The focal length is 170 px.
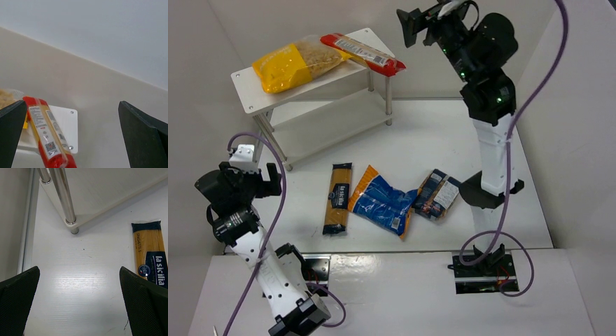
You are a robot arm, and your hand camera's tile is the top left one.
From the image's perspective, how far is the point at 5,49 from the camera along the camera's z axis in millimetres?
698

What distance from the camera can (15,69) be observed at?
2.339 feet

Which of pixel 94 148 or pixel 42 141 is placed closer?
pixel 42 141

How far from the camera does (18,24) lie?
0.654m

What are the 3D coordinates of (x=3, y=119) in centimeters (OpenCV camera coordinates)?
(-5.1, 2.2, 10.3)

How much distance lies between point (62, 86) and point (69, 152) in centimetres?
26.5

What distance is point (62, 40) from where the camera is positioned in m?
0.590

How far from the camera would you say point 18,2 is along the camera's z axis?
620 mm

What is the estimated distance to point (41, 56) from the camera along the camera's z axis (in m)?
0.620

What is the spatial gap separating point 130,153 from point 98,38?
456mm

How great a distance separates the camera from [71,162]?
402 millimetres

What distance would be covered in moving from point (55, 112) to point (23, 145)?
6.70 inches

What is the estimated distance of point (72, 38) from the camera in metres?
0.570

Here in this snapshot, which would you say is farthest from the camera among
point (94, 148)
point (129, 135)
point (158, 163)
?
point (94, 148)

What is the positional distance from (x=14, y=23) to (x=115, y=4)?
0.415 m

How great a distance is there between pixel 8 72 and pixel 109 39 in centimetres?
48.5

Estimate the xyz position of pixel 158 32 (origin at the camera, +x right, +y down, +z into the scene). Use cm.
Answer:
(20.2, -14.0, 45.5)

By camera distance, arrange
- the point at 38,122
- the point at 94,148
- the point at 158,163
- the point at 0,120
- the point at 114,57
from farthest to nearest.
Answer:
the point at 94,148
the point at 114,57
the point at 38,122
the point at 0,120
the point at 158,163

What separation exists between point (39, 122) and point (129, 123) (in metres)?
0.395

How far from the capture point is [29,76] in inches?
27.10

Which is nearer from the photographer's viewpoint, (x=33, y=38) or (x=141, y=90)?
(x=141, y=90)

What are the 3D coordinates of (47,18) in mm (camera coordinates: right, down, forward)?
(-129, -233, 587)

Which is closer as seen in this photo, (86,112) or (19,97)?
(19,97)
